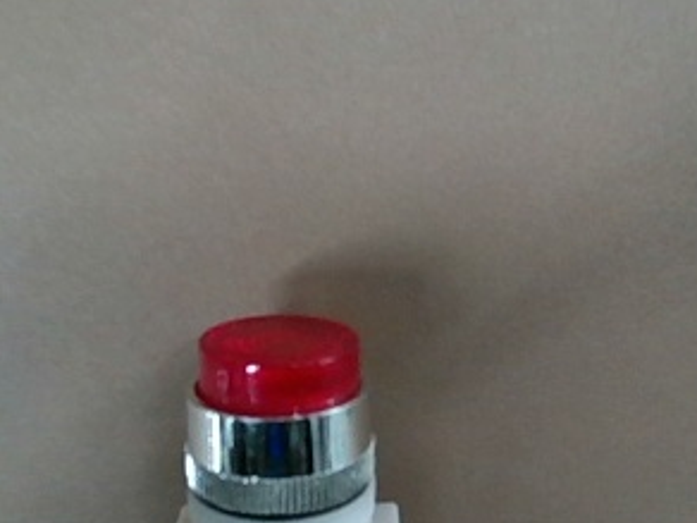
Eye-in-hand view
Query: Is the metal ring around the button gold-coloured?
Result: No, it's silver-coloured.
Query: Tell me the distance between the camera and the spot at pixel (268, 335).
Result: 13.4 cm
Query: How far does the camera sit from the spot at pixel (204, 65)?
Result: 14.1 cm
Query: Please report the distance between the lens and the red button at (278, 500).
Result: 12.7 cm
Query: Measure how far the spot at pixel (268, 335) and the red button at (278, 500) are from each other.
Result: 2.3 cm
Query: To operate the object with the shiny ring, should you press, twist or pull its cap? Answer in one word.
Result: Press
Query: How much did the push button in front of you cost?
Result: I can't tell its price from the photo.
